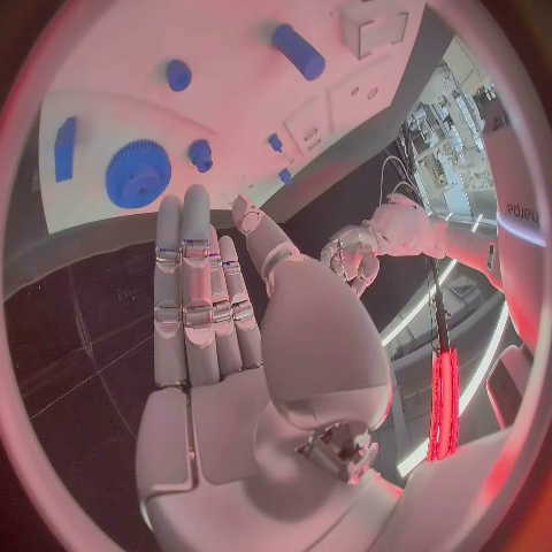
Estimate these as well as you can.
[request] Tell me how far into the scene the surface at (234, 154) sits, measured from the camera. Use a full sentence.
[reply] The surface at (234, 154) appears at a camera distance of 0.168 m.
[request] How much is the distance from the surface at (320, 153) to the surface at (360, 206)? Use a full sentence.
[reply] The estimated distance from the surface at (360, 206) to the surface at (320, 153) is 0.496 m.
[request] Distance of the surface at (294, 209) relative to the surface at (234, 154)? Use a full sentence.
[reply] The direct distance between the surface at (234, 154) and the surface at (294, 209) works out to 0.552 m.
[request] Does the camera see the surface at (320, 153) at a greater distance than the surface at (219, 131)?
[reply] Yep
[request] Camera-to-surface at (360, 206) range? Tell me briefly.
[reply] The surface at (360, 206) sits 0.654 m from the camera.
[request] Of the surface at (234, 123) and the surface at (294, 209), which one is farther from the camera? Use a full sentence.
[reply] In terms of distance to the camera, between the surface at (294, 209) and the surface at (234, 123) the larger belongs to the surface at (294, 209).
